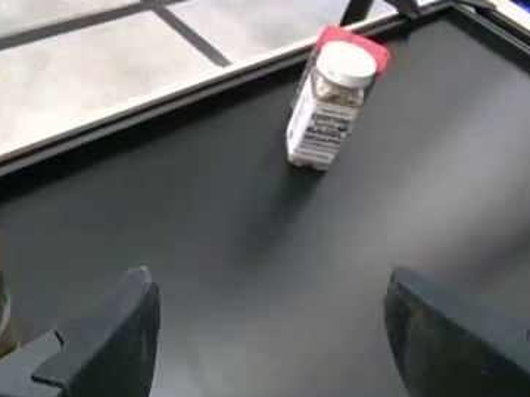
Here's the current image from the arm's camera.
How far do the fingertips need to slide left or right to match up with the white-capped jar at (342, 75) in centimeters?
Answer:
7.8 centimetres to the right
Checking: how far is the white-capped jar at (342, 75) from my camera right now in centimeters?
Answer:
36.6 centimetres
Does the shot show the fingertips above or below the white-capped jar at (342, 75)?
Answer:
below
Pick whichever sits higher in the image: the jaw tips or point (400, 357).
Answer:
the jaw tips
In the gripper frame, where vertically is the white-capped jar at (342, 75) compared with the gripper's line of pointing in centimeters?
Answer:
2.9 centimetres up
